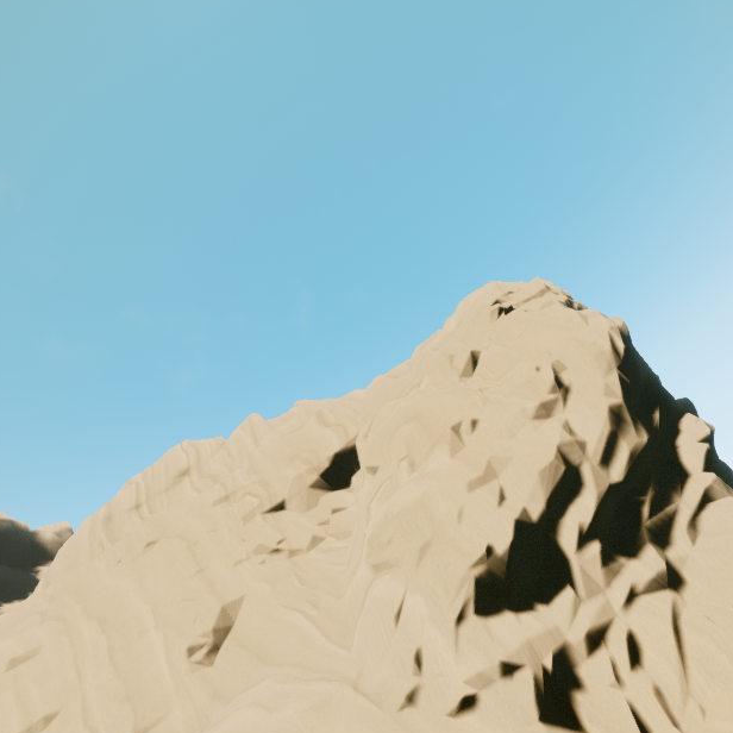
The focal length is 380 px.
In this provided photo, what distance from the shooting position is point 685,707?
27.0 ft

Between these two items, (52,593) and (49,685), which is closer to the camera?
(49,685)

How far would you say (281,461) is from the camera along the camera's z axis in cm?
1970

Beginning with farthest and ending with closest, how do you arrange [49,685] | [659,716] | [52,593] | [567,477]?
[52,593] > [49,685] > [567,477] > [659,716]

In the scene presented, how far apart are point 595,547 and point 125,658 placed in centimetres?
1518

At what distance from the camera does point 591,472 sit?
35.7 ft

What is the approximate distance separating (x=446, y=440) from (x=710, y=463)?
8199mm

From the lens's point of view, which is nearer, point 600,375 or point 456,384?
point 600,375

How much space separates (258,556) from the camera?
16238 mm

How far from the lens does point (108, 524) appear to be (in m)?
22.9

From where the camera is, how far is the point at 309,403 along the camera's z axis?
73.9 ft

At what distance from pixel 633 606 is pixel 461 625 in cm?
458

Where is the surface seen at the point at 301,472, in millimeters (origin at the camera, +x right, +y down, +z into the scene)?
(-3098, 5173, 18303)

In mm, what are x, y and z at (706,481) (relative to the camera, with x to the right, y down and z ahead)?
(10172, 3469, 11191)

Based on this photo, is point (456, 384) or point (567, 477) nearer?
point (567, 477)

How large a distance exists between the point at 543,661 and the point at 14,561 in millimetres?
97516

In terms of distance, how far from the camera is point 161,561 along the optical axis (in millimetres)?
17089

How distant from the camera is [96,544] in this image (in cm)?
2166

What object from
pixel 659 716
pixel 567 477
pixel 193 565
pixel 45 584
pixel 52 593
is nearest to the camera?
pixel 659 716

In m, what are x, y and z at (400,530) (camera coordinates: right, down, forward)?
(1.00, 4.81, 11.07)

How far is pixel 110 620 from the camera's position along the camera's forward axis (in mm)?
14032

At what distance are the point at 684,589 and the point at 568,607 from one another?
10.9 feet

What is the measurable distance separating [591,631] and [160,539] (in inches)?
736
